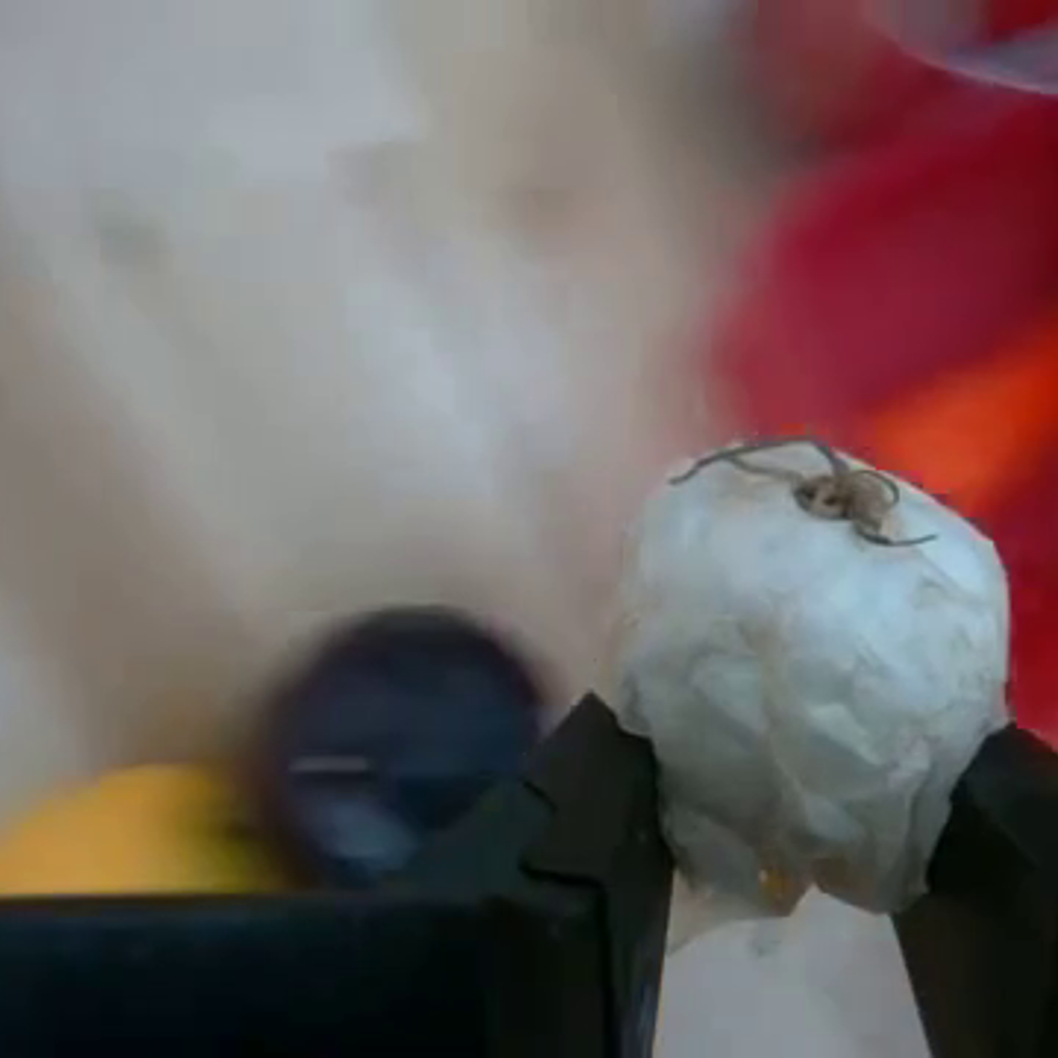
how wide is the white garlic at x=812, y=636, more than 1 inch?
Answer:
Yes
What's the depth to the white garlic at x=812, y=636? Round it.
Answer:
~3 inches
